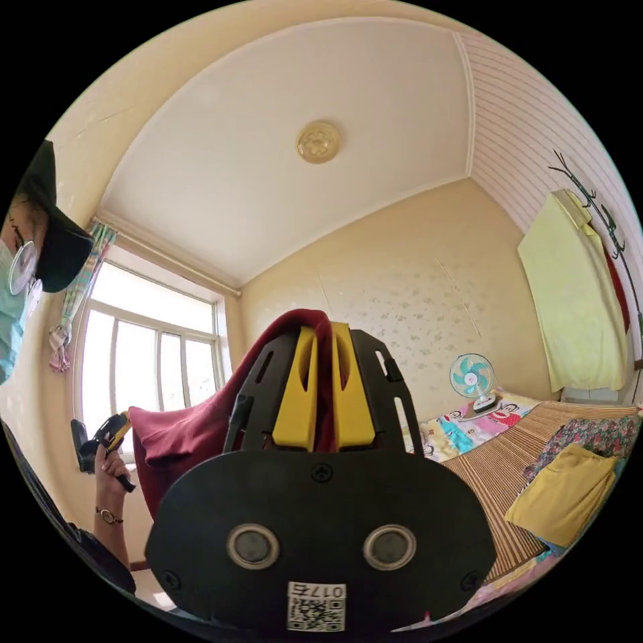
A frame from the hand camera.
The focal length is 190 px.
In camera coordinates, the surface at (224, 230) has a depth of 75.3 in.
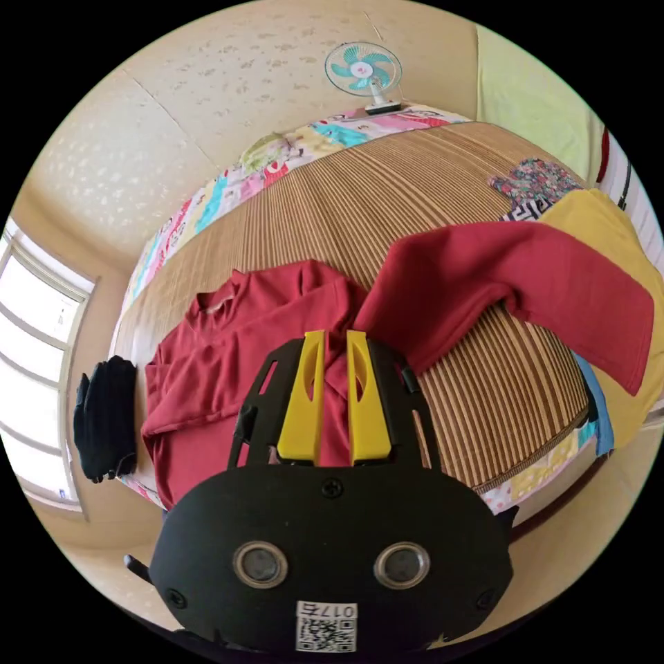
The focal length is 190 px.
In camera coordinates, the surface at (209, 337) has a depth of 12.2 in.
